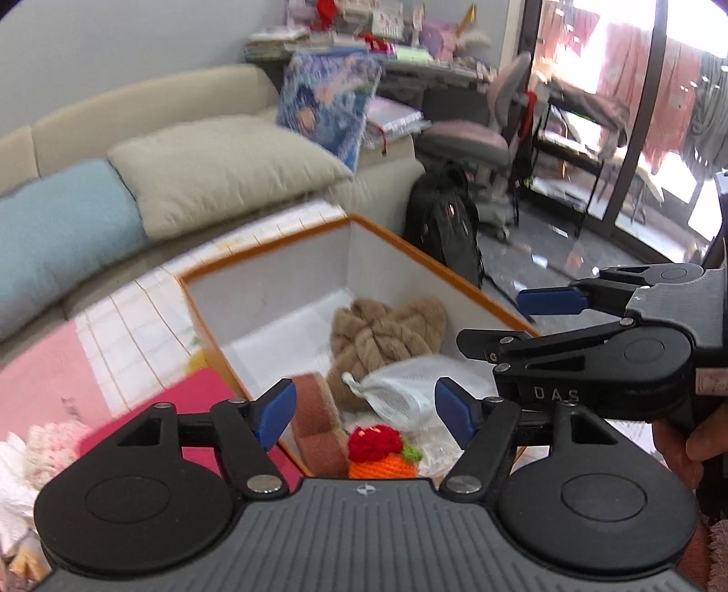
the point at (508, 99) z distance from camera (centimeters) = 113
camera range to the point at (386, 555) (centimeters) = 4
the point at (326, 124)/the point at (404, 143) closer to camera = point at (326, 124)
estimated 3D distance, the point at (386, 555) to the point at (508, 99) (centimeters) = 153
more distant of the point at (369, 314) / the point at (392, 221) = point at (392, 221)
the point at (321, 133) depth from viewpoint (centimeters) = 78
